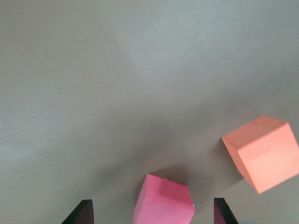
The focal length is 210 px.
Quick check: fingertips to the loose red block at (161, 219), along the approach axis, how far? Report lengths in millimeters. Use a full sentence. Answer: Along the tool axis, the loose red block at (161, 219) sits beyond the tool tip by 67mm.
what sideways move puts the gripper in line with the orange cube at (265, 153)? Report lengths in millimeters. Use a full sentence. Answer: To be in line with the orange cube at (265, 153), the fingertips should slide 118mm to the right.
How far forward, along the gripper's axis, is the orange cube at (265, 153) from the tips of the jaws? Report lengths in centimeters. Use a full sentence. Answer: The approach-axis offset between the TCP and the orange cube at (265, 153) is 6.1cm.
